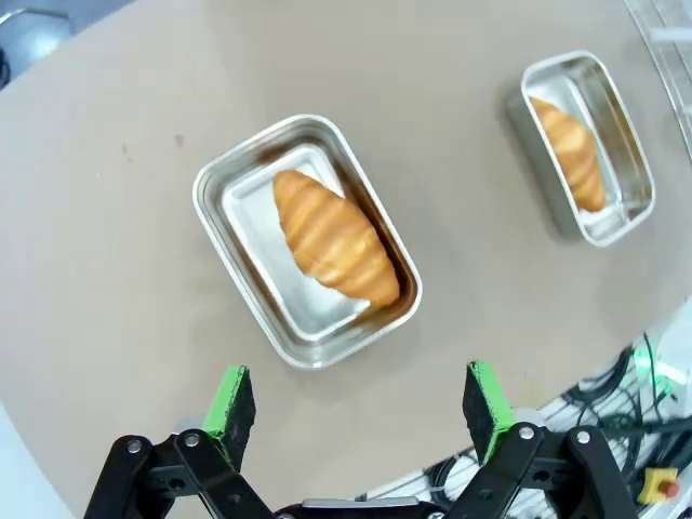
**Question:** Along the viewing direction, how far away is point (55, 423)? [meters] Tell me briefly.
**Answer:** In camera coordinates, point (55, 423) has a depth of 0.344 m.

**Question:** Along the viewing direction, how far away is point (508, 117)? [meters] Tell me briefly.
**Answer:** In camera coordinates, point (508, 117) has a depth of 0.359 m.

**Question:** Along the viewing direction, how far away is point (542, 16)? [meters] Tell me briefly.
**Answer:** In camera coordinates, point (542, 16) has a depth of 0.354 m.

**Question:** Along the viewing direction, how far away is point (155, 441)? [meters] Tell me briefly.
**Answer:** In camera coordinates, point (155, 441) has a depth of 0.355 m.

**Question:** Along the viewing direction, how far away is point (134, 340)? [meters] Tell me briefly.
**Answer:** In camera coordinates, point (134, 340) has a depth of 0.345 m.

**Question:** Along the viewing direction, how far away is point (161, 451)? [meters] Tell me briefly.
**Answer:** In camera coordinates, point (161, 451) has a depth of 0.092 m.

